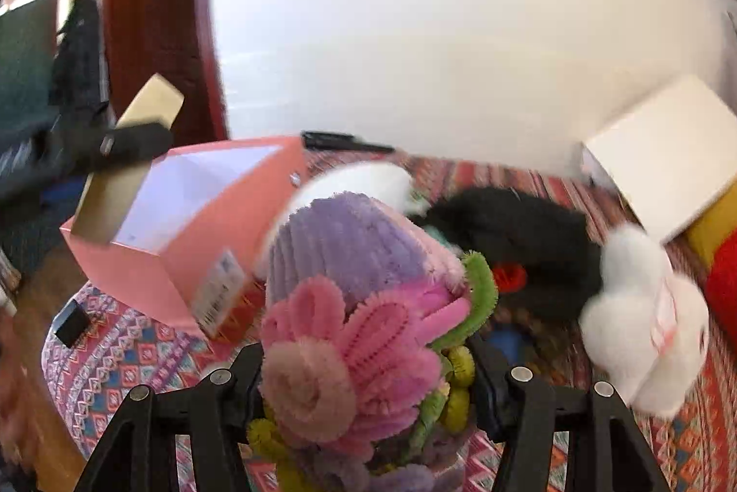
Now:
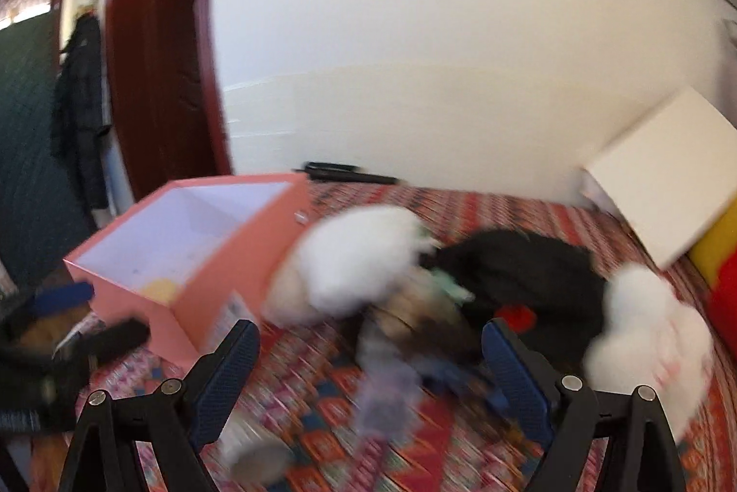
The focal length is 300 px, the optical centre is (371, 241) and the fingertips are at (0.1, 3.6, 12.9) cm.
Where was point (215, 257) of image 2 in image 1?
[208, 210]
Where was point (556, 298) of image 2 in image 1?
[548, 255]
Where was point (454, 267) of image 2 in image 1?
[445, 223]
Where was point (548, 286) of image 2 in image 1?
[540, 243]
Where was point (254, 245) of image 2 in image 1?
[246, 202]
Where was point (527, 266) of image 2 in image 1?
[517, 222]
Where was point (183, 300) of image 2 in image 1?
[174, 252]
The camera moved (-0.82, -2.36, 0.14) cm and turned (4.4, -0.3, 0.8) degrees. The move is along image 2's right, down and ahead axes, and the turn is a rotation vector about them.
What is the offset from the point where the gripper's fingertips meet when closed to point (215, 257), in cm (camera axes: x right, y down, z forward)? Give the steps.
Match in image 1: (208, 210)
Lens distortion: too large to triangulate
Estimated depth ≈ 27.2 cm
Right of the camera ≈ -15.7 cm
Down from the camera ≈ 1.6 cm
Offset = (right, down, depth) - fingertips = (-15.7, 1.6, 27.2) - (0.1, 3.6, 12.9) = (-15.8, -2.0, 14.3) cm
Is that point where the fingertips would close? no
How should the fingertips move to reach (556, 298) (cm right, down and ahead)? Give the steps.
Match in image 1: (548, 255)
Lens distortion: too large to triangulate
Estimated depth ≈ 25.1 cm
Right of the camera ≈ 18.2 cm
Down from the camera ≈ 5.6 cm
Offset = (right, down, depth) - fingertips = (18.2, 5.6, 25.1) - (0.1, 3.6, 12.9) = (18.1, 2.0, 12.2) cm
Is that point where the fingertips would close? no
